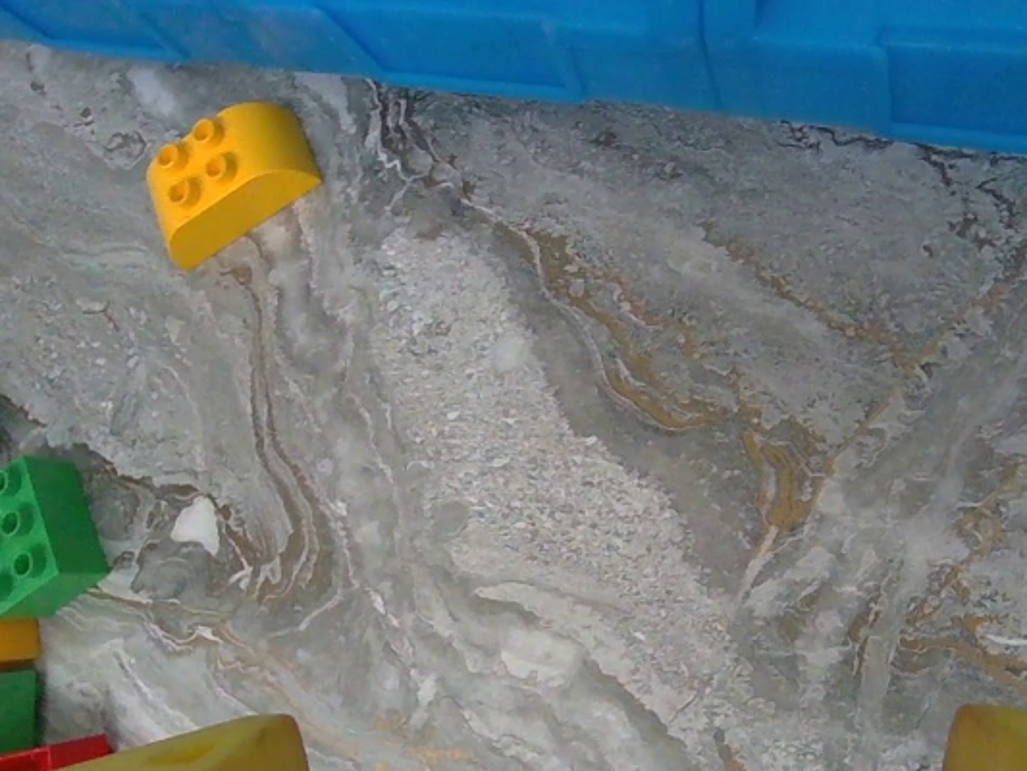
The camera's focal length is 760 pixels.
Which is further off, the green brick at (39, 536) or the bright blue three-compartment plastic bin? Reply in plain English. Between the green brick at (39, 536) and the bright blue three-compartment plastic bin, the greater distance from the camera belongs to the green brick.
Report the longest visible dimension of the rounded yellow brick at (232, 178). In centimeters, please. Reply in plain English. The real-world length of the rounded yellow brick at (232, 178) comes to approximately 5.9 cm.
